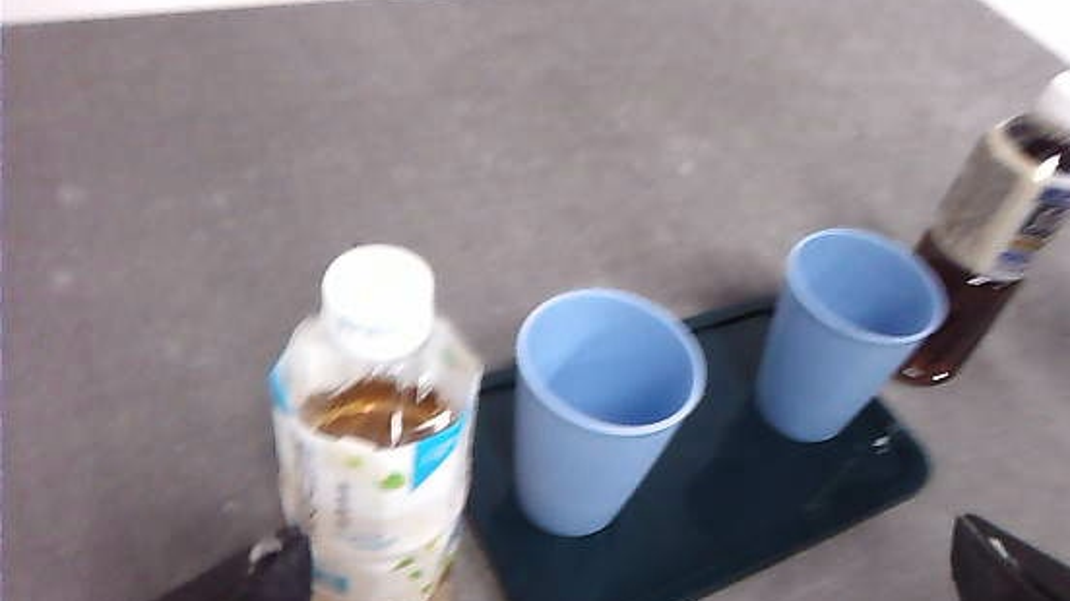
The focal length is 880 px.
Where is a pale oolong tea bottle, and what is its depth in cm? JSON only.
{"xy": [378, 452], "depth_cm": 26.7}
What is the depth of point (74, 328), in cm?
46.8
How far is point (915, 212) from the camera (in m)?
0.726
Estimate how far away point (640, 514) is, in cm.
46.7
